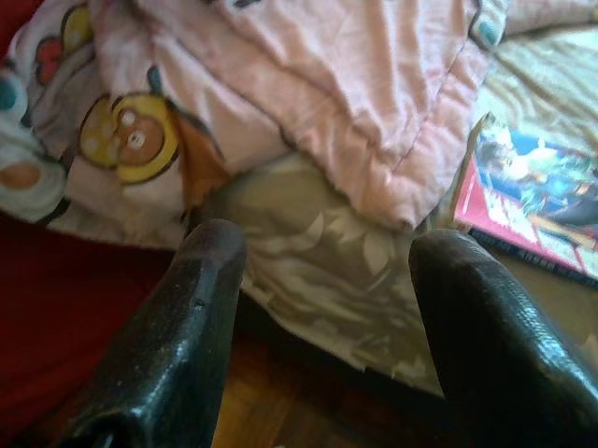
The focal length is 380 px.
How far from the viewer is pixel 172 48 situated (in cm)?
33.1

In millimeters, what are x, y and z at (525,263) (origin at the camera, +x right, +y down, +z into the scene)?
(187, 32, 319)

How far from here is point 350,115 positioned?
33.3cm

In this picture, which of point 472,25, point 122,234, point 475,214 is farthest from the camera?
point 472,25

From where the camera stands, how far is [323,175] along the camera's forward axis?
342 millimetres

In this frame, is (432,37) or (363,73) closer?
(363,73)

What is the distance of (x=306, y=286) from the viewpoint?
1.346ft

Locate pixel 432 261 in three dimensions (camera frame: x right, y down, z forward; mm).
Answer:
(30, 9, 89)

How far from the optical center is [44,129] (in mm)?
338

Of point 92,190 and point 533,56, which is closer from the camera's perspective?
point 92,190

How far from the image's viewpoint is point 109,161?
0.333 metres

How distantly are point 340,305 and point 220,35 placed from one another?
29.4cm

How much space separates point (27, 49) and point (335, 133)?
274 millimetres

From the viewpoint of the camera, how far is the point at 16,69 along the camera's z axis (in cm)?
32.1

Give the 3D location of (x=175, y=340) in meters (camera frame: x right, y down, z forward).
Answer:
(-0.019, 0.017, 0.057)

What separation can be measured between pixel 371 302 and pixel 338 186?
13.2cm

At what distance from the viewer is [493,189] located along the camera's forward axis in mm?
341

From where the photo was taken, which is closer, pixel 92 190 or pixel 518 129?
pixel 92 190

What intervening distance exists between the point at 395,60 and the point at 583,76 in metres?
0.300

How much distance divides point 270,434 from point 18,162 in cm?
51.3

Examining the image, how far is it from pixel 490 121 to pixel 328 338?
305 millimetres

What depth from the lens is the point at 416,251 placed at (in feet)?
0.323

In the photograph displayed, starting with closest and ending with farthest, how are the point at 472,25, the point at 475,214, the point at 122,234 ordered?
the point at 475,214 → the point at 122,234 → the point at 472,25
